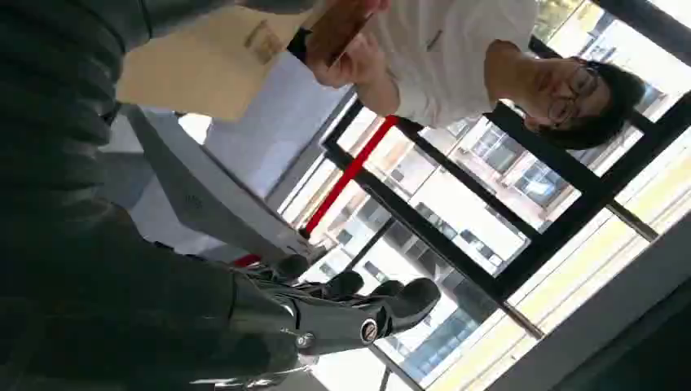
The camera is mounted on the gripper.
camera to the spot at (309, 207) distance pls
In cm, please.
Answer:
358.4 centimetres
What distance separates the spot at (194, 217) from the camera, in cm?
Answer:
141.7 centimetres
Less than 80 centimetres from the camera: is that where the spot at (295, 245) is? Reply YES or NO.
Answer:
NO
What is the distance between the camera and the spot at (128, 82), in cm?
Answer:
47.9 centimetres
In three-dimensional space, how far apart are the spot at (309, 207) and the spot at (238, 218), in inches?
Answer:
87.8 inches
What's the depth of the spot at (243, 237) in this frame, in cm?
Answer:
136.2 centimetres
